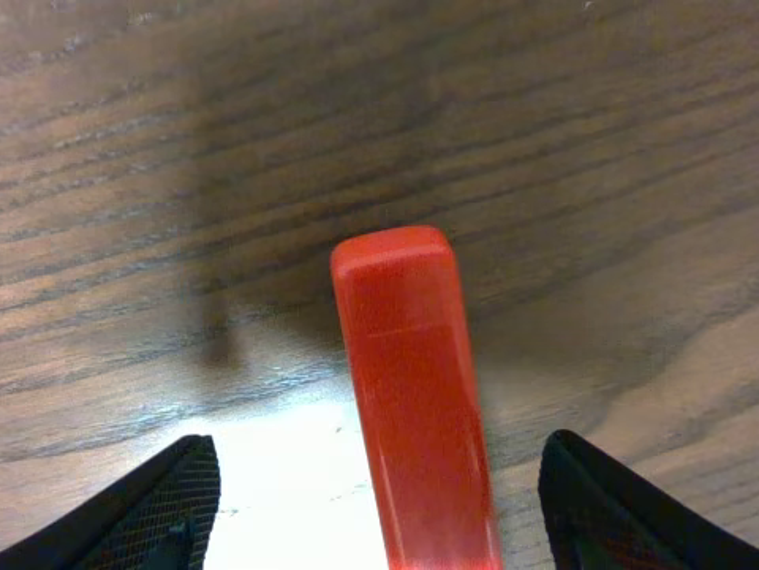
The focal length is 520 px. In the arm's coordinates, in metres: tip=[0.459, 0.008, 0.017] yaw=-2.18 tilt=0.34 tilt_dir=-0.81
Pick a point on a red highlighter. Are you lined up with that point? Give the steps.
Red highlighter: pixel (396, 263)
Going straight down, the gripper lands at: (373, 471)
Gap right in the picture ≈ 0.003 m
Gap up in the picture ≈ 0.040 m
Picture right, in the arm's axes = (cos(yaw), sin(yaw)) = (cos(-2.18), sin(-2.18)) = (-0.572, -0.820)
Picture up, in the arm's axes = (-sin(yaw), cos(yaw)) = (0.820, -0.572)
Move = gap right × picture right + gap up × picture up = 0.003 × (-0.572, -0.820) + 0.040 × (0.820, -0.572) = (0.031, -0.025) m
New position = tip + move = (0.459, 0.008) + (0.031, -0.025) = (0.490, -0.017) m
Distance to move = √(0.031² + (-0.025)²) = 0.040 m
Lined up (within 0.02 m)? 0.040 ≥ 0.02, so no
